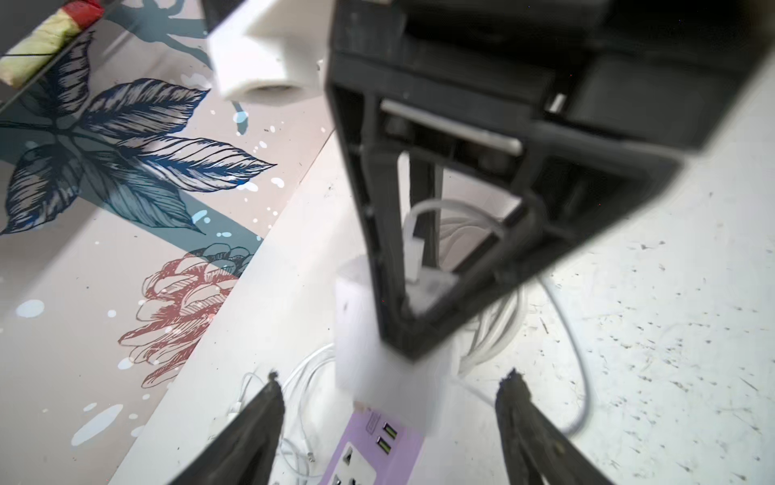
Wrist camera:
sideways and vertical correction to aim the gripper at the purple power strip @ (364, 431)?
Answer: Go 1.5 cm to the left and 13.1 cm down.
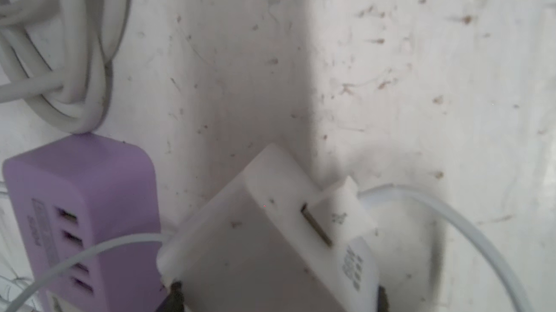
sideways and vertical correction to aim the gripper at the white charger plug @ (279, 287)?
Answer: Go 0.4 cm to the right and 1.9 cm up.
